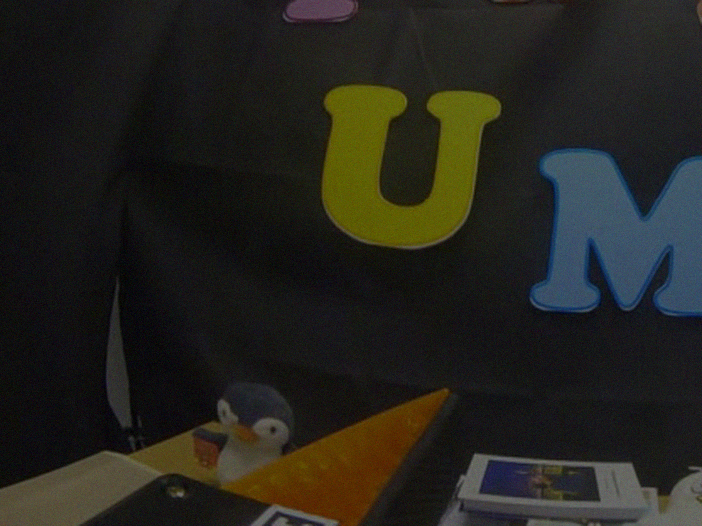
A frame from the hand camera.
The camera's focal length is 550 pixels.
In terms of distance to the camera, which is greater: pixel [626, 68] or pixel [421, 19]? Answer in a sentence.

My answer is pixel [421, 19].

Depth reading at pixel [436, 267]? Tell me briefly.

Approximately 0.992 meters.

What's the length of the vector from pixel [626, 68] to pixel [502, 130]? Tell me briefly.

0.276 meters or so.

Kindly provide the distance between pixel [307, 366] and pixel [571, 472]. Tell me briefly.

Around 0.547 meters, point to point.

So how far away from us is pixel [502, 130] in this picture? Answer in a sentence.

That's 0.962 meters.

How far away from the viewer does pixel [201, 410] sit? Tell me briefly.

1.178 meters.

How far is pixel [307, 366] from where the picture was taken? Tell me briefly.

1.076 meters or so.

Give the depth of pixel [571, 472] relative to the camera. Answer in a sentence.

I'd say 0.689 meters.

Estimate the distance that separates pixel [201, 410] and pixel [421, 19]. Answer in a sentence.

My estimate is 1.065 meters.

